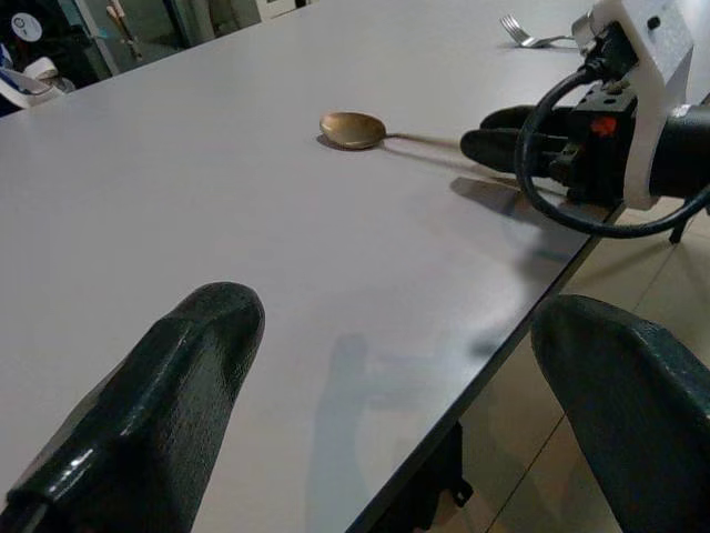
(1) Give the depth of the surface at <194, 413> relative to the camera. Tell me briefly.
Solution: Looking through the camera, the surface at <194, 413> is about 6.9 centimetres away.
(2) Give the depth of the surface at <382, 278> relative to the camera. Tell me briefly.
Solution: Looking through the camera, the surface at <382, 278> is about 24.1 centimetres away.
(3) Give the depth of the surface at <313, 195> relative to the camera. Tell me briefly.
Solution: Looking through the camera, the surface at <313, 195> is about 31.4 centimetres away.
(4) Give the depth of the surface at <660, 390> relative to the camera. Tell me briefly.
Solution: Looking through the camera, the surface at <660, 390> is about 6.4 centimetres away.
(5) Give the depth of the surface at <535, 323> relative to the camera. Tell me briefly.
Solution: Looking through the camera, the surface at <535, 323> is about 10.3 centimetres away.
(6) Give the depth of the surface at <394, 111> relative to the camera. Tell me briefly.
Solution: Looking through the camera, the surface at <394, 111> is about 40.3 centimetres away.
